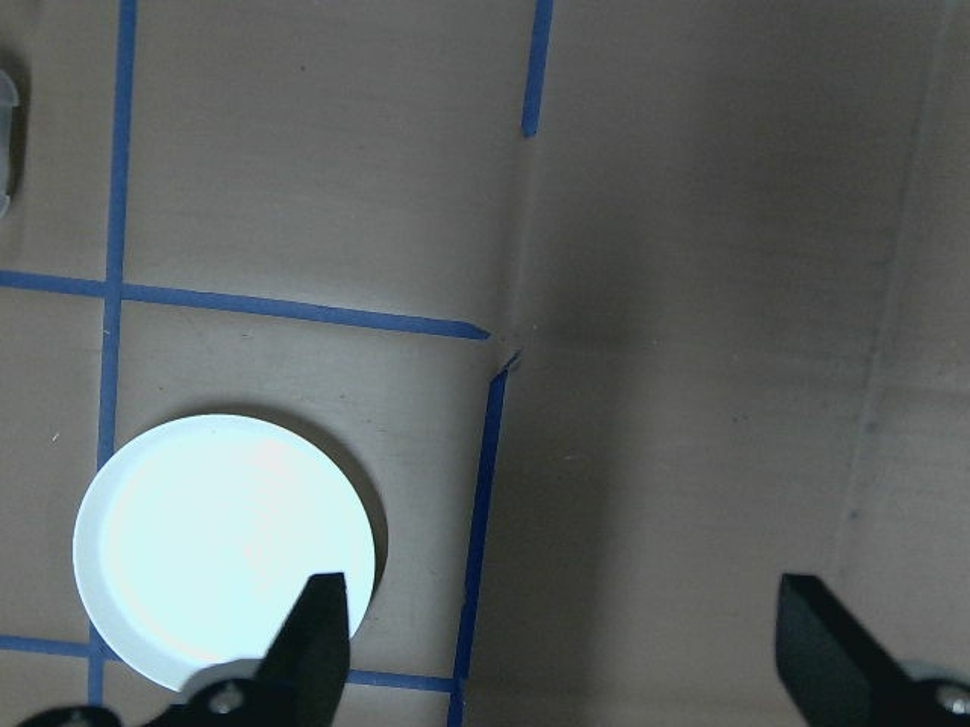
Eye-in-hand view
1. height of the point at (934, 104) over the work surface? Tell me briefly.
It's 0.0 cm up.
